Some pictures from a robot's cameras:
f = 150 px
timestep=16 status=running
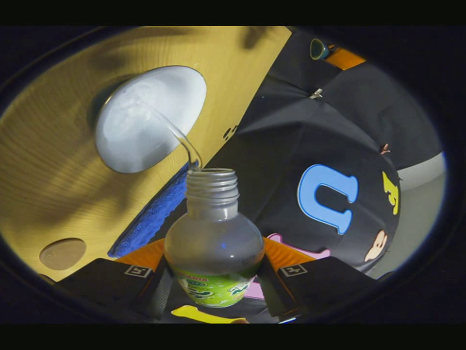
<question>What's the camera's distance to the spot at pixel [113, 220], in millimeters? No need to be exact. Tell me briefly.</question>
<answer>The spot at pixel [113, 220] sits 142 mm from the camera.</answer>
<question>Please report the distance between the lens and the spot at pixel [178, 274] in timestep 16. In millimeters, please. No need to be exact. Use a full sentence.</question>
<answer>The camera is separated from the spot at pixel [178, 274] in timestep 16 by 76 mm.</answer>
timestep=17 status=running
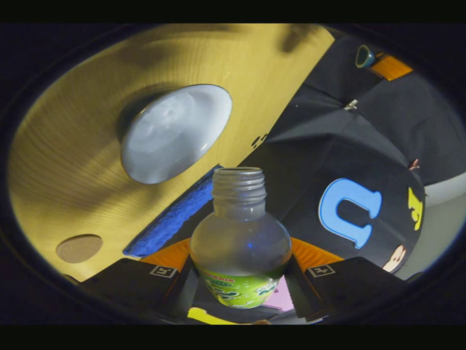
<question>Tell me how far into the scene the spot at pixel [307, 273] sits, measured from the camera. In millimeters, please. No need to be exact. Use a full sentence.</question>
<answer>The spot at pixel [307, 273] lies at roughly 59 mm from the camera.</answer>
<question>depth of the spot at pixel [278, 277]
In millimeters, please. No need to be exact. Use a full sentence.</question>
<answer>Judging by eye, the spot at pixel [278, 277] is 80 mm from the camera.</answer>
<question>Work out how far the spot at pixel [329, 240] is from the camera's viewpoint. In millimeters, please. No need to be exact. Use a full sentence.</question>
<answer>From the viewpoint of this photo, the spot at pixel [329, 240] is 370 mm away.</answer>
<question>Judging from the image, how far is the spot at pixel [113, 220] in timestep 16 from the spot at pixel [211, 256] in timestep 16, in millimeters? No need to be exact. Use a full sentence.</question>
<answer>The distance from the spot at pixel [113, 220] in timestep 16 to the spot at pixel [211, 256] in timestep 16 is 171 mm.</answer>
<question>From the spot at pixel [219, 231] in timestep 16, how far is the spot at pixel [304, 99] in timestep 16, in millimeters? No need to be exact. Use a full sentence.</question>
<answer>In the real scene, the spot at pixel [219, 231] in timestep 16 and the spot at pixel [304, 99] in timestep 16 are separated by 729 mm, point to point.</answer>
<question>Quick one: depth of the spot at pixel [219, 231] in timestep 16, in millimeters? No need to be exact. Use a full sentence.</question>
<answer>In camera coordinates, the spot at pixel [219, 231] in timestep 16 has a depth of 80 mm.</answer>
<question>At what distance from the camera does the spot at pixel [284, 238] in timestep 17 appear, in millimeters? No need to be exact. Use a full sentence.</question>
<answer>The depth of the spot at pixel [284, 238] in timestep 17 is 88 mm.</answer>
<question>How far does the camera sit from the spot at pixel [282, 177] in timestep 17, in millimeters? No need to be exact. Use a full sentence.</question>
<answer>The camera sees the spot at pixel [282, 177] in timestep 17 at a depth of 515 mm.</answer>
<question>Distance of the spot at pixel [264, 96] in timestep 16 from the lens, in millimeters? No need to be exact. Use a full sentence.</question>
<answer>Relative to the camera, the spot at pixel [264, 96] in timestep 16 sits at a depth of 558 mm.</answer>
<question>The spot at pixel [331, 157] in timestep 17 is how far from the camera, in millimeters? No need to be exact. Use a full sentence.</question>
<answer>The spot at pixel [331, 157] in timestep 17 is at a depth of 513 mm.</answer>
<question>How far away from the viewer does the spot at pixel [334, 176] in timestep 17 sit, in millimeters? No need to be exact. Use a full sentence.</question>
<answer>The camera sees the spot at pixel [334, 176] in timestep 17 at a depth of 504 mm.</answer>
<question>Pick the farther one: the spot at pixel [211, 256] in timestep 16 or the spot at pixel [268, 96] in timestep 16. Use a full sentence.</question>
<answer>Between the spot at pixel [211, 256] in timestep 16 and the spot at pixel [268, 96] in timestep 16, the greater distance from the camera belongs to the spot at pixel [268, 96] in timestep 16.</answer>
